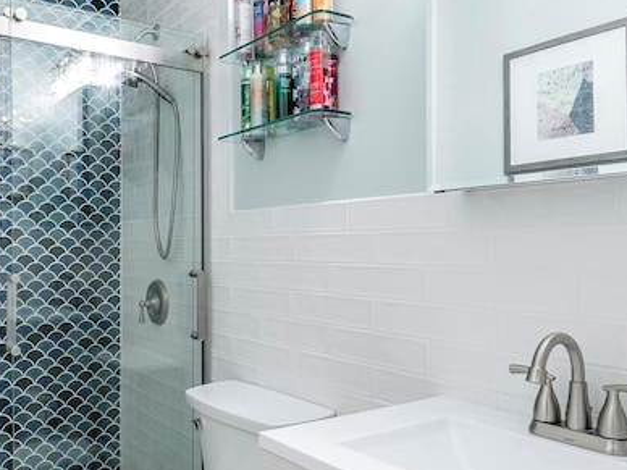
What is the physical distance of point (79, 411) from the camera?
73.6 inches

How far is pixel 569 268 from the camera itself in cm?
117

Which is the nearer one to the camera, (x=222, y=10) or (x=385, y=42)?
(x=385, y=42)

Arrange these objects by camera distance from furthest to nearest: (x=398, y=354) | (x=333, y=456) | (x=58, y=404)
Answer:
(x=58, y=404) > (x=398, y=354) > (x=333, y=456)

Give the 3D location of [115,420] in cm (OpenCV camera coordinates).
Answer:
(-65, 61, 195)

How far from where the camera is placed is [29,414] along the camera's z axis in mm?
1770

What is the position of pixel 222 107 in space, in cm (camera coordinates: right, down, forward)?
(-32, -44, 213)

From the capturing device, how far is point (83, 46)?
1919 mm

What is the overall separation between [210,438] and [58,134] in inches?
40.2

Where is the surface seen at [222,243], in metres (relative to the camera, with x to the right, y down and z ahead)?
(-0.32, 0.03, 2.13)

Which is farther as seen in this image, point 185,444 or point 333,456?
point 185,444

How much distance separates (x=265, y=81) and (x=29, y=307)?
38.8 inches

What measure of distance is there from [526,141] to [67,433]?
5.08 ft

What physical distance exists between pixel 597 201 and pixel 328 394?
2.76ft

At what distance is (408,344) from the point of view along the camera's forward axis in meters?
1.46

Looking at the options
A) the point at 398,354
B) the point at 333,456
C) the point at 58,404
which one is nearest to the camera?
the point at 333,456

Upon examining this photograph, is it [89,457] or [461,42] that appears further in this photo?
[89,457]

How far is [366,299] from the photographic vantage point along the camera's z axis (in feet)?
5.15

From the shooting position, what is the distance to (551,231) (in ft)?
3.91

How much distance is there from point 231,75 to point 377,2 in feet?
2.14

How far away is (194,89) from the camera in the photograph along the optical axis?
2.18m

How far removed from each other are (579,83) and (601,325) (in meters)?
0.41

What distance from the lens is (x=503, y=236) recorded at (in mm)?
1270
